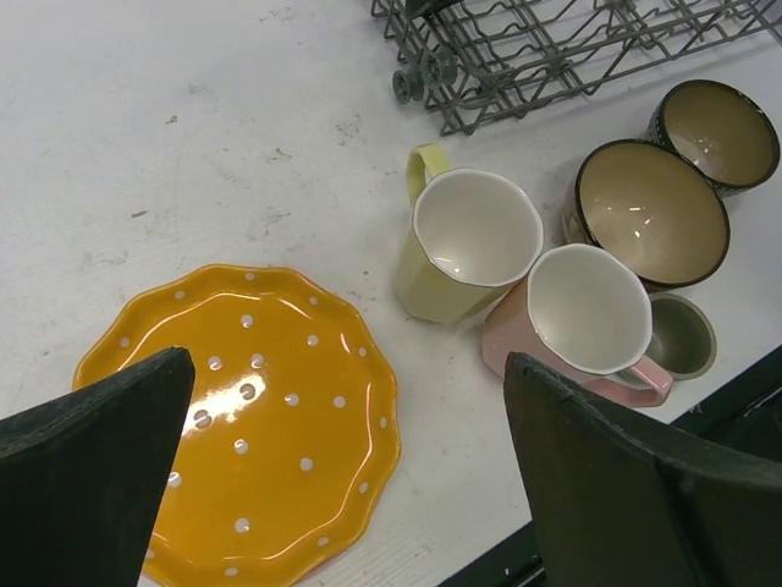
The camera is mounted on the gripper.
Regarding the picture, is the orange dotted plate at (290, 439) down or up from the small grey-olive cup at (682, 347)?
down
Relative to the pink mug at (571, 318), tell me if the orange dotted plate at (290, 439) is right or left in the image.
left
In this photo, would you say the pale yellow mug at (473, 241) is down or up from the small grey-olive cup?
up
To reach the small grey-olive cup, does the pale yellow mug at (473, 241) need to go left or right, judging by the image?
right
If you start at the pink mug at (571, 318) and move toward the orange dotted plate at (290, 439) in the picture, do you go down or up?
down
